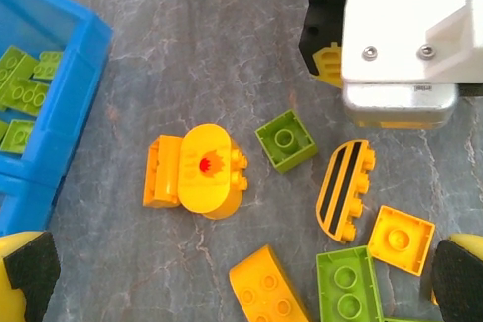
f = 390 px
<question>Measured from the gripper's fingertips, which is farther: the green square or the long green brick at pixel x=354, y=296?
A. the green square
B. the long green brick</question>
<answer>A.</answer>
<question>In terms of the image's left and right, which way does the orange brick at pixel x=270, y=296 go to reach the long green brick at pixel x=354, y=296?
A. right
B. left</question>
<answer>A.</answer>
<question>Relative to the photo, should the green square be pushed down or up so it arrives at the orange brick at pixel x=270, y=296?
A. down
B. up</question>
<answer>A.</answer>
